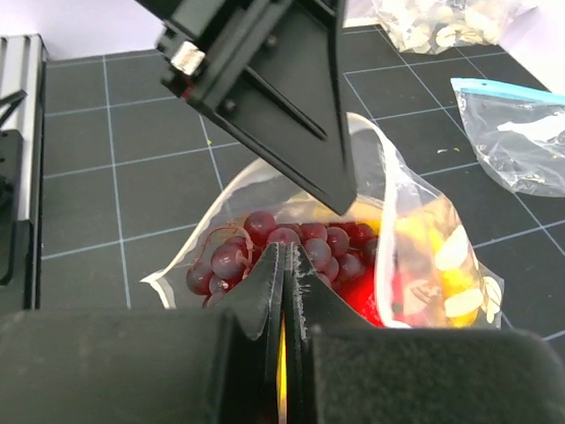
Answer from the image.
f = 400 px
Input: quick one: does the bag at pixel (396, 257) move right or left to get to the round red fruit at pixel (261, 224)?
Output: left
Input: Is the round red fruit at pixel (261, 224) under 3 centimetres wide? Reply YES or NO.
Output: YES
